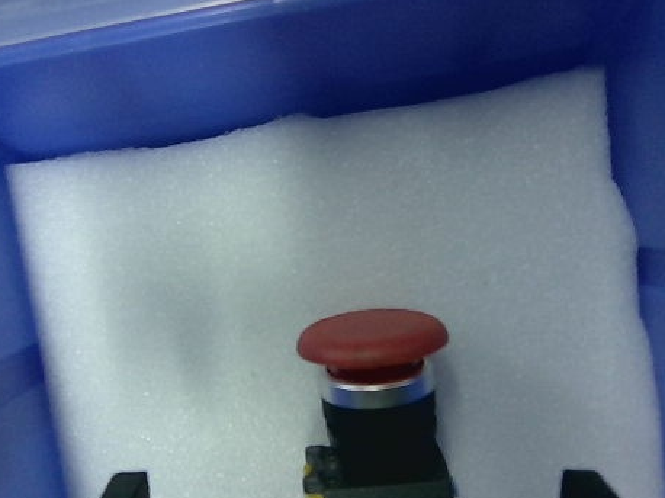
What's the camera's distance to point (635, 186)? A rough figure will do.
~182 millimetres.

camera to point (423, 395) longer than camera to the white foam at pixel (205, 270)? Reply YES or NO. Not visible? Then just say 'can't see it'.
NO.

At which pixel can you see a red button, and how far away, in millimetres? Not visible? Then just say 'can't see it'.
(373, 437), 166 millimetres

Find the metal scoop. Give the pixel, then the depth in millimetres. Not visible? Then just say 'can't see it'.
can't see it

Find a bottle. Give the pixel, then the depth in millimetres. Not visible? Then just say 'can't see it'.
can't see it

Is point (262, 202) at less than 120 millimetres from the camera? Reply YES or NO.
NO.

